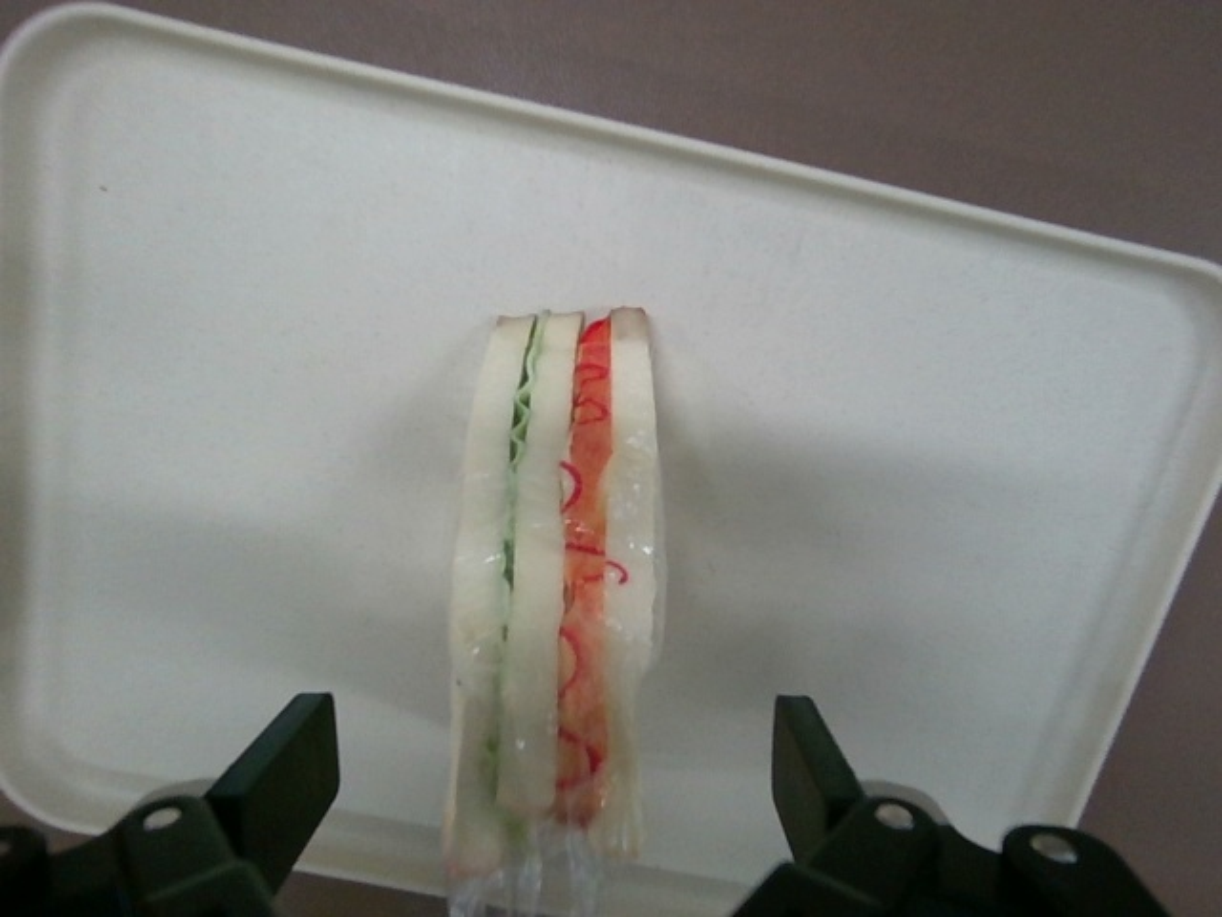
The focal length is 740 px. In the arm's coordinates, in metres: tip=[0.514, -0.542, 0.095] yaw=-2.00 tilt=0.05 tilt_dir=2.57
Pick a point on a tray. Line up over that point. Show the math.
Tray: pixel (230, 325)
Going straight down, the gripper lands at: (562, 695)
Offset right in the picture ≈ -0.107 m
Offset up in the picture ≈ 0.082 m
Picture right, in the arm's axes = (cos(yaw), sin(yaw)) = (cos(-2.00), sin(-2.00)) = (-0.416, -0.909)
Picture up, in the arm's axes = (-sin(yaw), cos(yaw)) = (0.909, -0.416)
Move = offset right × picture right + offset up × picture up = -0.107 × (-0.416, -0.909) + 0.082 × (0.909, -0.416) = (0.119, 0.063) m
Goal = tip + move = (0.514, -0.542) + (0.119, 0.063) = (0.633, -0.479) m
Length of the move = √(0.119² + 0.063²) = 0.135 m
Lined up to begin with (within 0.02 m)? 0.135 ≥ 0.02, so no
